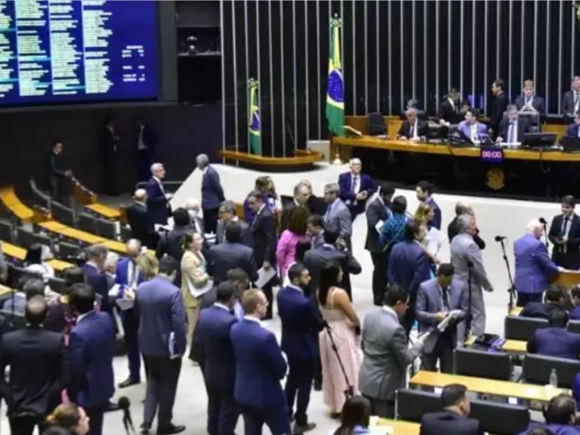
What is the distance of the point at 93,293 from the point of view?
25.5ft

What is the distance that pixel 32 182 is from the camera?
17.8 m

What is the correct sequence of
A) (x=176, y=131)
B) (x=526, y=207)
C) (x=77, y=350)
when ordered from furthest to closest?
(x=176, y=131) → (x=526, y=207) → (x=77, y=350)

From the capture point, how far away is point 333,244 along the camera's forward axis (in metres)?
9.87

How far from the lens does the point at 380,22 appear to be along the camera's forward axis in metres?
19.2

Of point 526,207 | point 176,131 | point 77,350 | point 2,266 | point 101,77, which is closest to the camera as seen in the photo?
point 77,350

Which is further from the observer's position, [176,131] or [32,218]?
[176,131]

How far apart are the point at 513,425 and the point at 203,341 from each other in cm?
228

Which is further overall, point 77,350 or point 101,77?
point 101,77

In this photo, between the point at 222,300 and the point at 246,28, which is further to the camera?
the point at 246,28

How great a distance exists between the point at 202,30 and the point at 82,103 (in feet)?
9.04

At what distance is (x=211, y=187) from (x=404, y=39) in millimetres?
5904

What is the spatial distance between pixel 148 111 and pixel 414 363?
1182cm

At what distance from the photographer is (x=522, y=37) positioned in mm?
18786

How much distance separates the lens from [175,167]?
20.6m

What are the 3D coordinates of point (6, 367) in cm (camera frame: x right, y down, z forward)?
(-187, 99, 771)

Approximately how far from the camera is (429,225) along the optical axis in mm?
11338

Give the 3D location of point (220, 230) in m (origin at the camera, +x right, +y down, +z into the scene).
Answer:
(-0.68, 0.13, 11.37)

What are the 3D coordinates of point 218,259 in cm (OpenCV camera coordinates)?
(-60, 35, 984)

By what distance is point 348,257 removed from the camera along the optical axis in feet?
32.9

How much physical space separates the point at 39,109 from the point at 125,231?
3.49m

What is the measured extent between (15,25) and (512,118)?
6.92 metres

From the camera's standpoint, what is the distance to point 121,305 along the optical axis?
31.7 ft
